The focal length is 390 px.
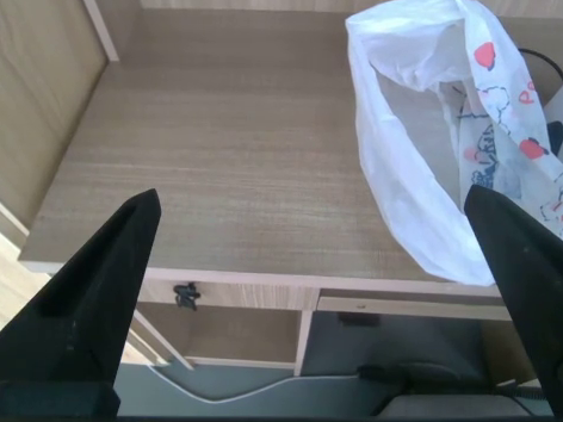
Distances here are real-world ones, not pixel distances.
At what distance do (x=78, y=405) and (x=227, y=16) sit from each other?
0.694 meters

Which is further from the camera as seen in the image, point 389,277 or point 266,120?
point 266,120

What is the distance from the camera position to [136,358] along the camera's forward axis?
0.911 meters

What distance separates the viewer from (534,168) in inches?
17.31

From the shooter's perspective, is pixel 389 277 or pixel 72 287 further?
pixel 389 277

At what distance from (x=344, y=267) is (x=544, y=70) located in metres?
0.455

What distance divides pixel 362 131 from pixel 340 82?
0.158 m

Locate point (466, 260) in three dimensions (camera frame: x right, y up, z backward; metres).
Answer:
(0.157, -0.043, -0.342)

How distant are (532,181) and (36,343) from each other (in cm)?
48.4

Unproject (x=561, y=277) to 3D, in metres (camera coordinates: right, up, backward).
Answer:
(0.063, -0.015, -0.091)

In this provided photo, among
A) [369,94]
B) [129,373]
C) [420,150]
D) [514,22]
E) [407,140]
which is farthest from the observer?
[129,373]

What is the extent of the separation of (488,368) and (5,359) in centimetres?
119.4

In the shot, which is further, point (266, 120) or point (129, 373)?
point (129, 373)

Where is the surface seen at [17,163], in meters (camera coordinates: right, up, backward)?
(-0.289, 0.051, -0.428)

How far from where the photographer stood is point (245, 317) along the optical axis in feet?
3.227

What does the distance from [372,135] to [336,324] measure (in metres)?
0.803

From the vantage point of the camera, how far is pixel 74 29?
0.511 m

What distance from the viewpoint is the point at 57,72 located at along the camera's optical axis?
0.485m

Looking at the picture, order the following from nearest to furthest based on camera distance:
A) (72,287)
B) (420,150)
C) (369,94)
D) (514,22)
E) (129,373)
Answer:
(72,287) → (369,94) → (420,150) → (514,22) → (129,373)

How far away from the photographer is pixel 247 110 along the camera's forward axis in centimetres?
53.5

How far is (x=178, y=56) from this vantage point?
1.962 ft

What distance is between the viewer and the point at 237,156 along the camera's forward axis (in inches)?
19.22

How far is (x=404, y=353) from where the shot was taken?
3.498 feet
